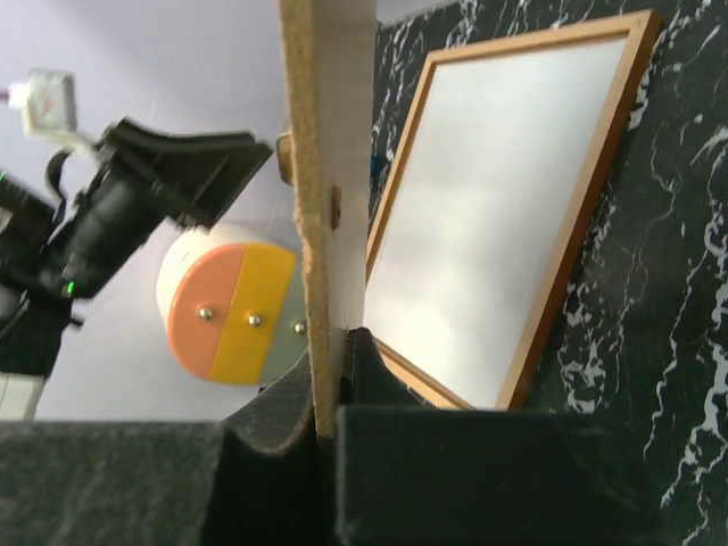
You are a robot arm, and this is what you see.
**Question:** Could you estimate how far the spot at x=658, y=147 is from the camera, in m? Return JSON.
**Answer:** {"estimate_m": 0.430}

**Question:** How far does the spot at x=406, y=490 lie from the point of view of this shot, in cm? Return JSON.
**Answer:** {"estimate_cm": 3.0}

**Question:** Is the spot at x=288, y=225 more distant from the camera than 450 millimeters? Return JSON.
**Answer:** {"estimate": true}

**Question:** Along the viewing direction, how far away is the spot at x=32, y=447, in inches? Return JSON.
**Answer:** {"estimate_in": 1.3}

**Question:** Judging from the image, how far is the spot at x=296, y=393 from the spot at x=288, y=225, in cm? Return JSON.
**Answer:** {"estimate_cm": 86.7}

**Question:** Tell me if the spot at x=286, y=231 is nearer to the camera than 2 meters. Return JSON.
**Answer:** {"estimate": true}

